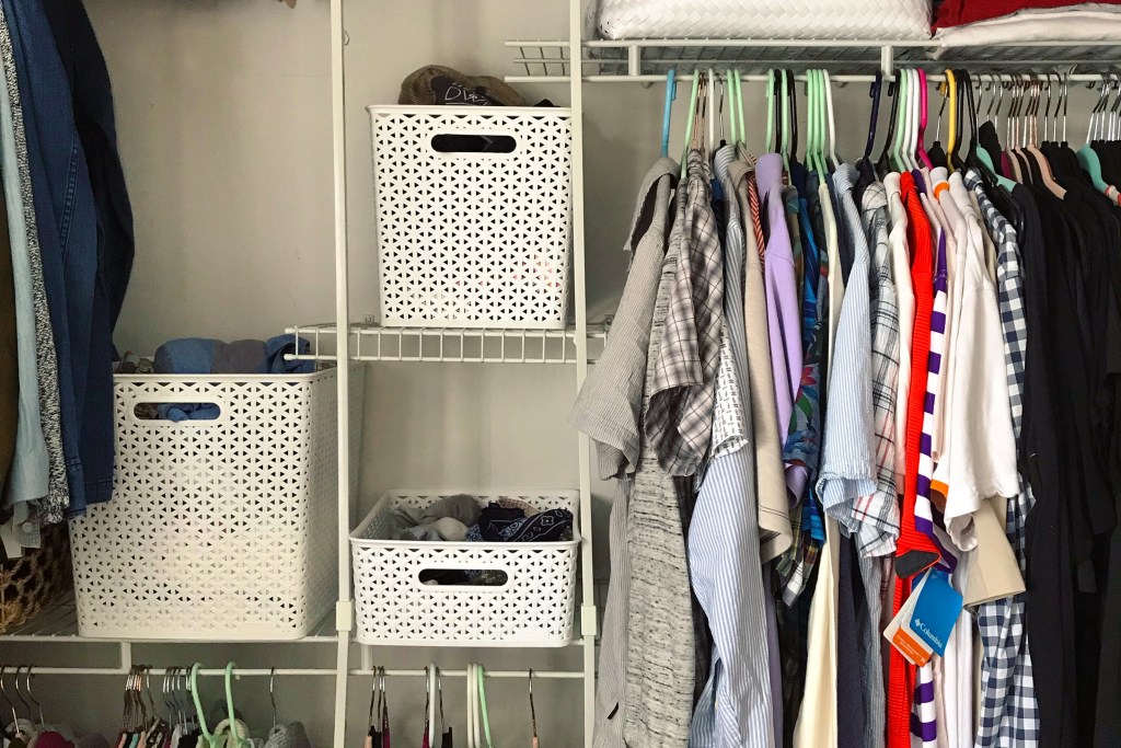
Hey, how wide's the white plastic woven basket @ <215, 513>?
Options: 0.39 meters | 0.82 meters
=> 0.39 meters
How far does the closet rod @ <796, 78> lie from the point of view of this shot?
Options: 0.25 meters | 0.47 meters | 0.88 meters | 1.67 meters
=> 1.67 meters
